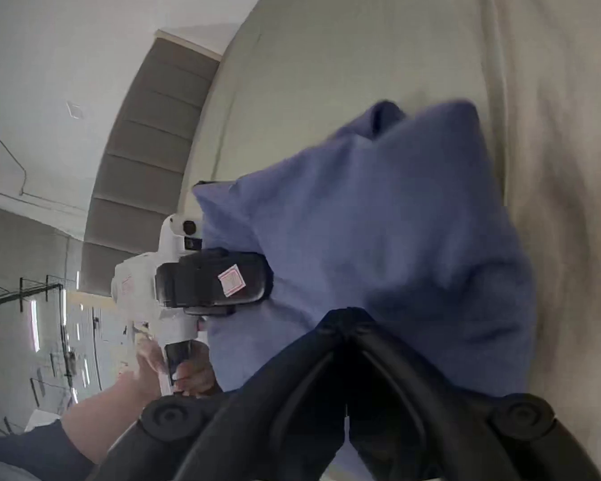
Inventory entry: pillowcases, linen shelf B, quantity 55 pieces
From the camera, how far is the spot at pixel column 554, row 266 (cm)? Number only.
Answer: 6.5
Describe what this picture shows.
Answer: A wrist or gripper camera looks over black gripper fingers at a folded blue-purple cloth on a beige-covered bed, while a person's hand holds a white and black device at the cloth's edge.
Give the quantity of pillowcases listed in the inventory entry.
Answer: The entry lists 55 pieces.
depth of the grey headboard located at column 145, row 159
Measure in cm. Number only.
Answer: 84.4
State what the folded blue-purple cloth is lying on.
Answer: The folded cloth is lying on a bed covered with a beige sheet.
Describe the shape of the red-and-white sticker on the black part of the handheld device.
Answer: Roughly square
